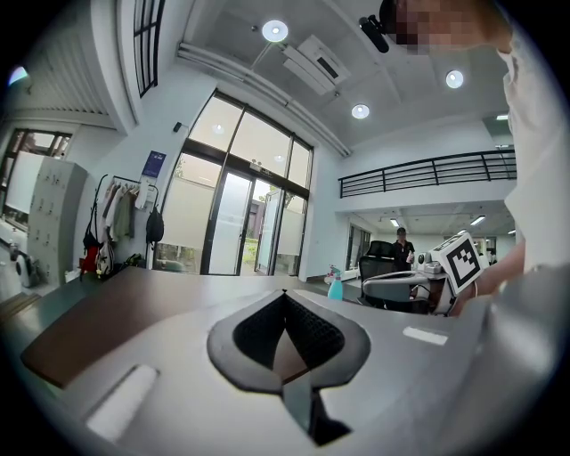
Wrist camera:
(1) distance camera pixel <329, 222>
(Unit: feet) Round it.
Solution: 14 feet
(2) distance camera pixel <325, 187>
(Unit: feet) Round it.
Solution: 13 feet
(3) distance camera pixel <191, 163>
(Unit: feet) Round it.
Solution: 7 feet
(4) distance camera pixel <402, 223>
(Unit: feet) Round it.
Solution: 15 feet
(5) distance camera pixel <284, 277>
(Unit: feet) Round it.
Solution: 3 feet
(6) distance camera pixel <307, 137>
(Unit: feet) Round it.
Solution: 12 feet
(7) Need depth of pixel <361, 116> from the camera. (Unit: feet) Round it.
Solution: 9 feet
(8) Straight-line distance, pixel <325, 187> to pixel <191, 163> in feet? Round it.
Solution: 12 feet
